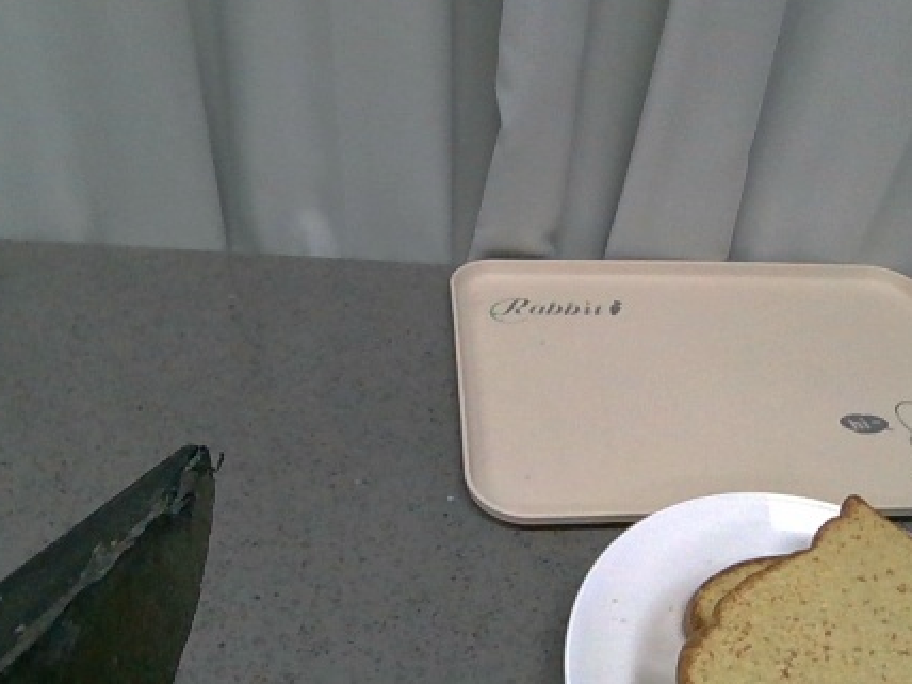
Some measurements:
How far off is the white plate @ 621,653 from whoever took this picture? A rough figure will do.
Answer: about 0.37 m
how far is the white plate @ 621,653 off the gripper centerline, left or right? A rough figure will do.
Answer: right by 0.05 m
